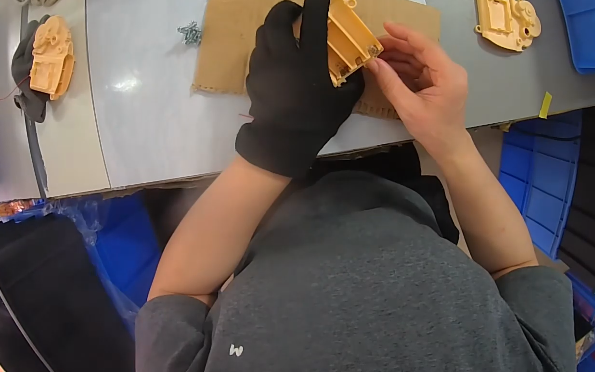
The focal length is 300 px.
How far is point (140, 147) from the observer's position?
296 mm

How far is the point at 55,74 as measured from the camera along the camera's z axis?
0.244 metres

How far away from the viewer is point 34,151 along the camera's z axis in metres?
0.304

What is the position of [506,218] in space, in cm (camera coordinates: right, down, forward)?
(22.0, 4.1, 25.5)

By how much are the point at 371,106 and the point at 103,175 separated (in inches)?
12.60

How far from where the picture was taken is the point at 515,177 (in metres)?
0.951

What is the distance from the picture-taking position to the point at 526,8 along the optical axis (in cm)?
22.3

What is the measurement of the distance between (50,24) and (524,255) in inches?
24.53

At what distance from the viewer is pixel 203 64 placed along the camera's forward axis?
0.879ft

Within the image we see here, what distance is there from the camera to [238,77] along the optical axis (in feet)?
0.884

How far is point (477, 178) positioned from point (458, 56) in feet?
0.443

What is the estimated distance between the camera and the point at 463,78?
0.198 m

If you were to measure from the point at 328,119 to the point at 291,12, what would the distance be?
93 mm

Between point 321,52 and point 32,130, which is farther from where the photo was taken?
point 32,130

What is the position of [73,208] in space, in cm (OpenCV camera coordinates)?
(-40.2, 5.4, 42.3)

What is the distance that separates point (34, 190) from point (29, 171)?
0.030 meters

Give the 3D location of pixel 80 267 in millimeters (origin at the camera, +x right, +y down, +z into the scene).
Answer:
(-443, 184, 474)

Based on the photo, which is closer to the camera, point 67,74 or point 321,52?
point 321,52

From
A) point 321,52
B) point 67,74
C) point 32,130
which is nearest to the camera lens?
point 321,52

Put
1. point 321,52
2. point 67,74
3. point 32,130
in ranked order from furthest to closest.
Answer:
point 32,130
point 67,74
point 321,52

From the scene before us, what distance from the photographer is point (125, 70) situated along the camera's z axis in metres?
0.274

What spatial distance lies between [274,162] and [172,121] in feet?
0.418
